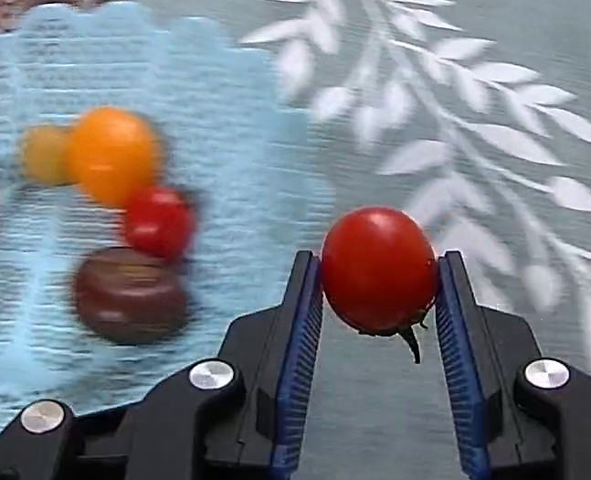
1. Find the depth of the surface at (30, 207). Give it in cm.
roughly 22.7 centimeters
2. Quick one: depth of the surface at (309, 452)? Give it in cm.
roughly 17.2 centimeters
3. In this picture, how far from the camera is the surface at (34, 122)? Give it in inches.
roughly 9.6 inches
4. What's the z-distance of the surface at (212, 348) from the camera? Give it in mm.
roughly 167 millimeters
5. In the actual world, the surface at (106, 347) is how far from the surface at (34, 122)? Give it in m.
roughly 0.123 meters
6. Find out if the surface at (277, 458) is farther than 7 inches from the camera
nope
